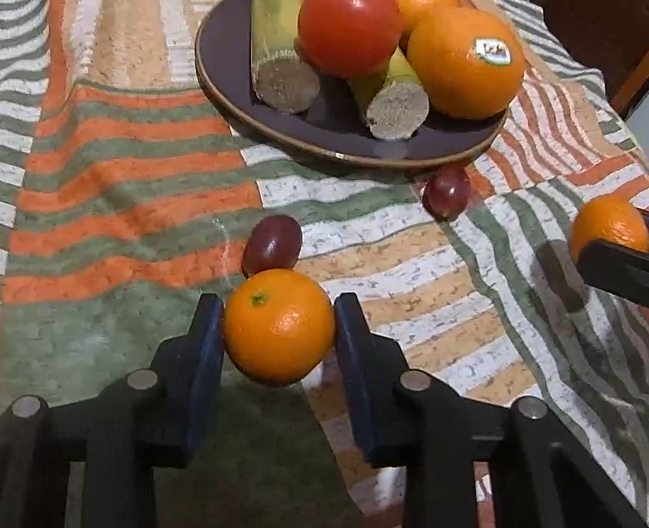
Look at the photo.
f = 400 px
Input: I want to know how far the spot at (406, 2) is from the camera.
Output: 7.9 inches
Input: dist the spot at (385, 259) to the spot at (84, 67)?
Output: 6.9 inches
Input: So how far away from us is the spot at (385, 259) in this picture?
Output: 6.4 inches
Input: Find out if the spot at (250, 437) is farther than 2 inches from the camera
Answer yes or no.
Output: yes
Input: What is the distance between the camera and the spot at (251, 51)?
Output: 7.0 inches
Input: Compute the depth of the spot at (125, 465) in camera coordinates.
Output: 2.2 inches
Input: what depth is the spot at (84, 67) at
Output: 6.1 inches
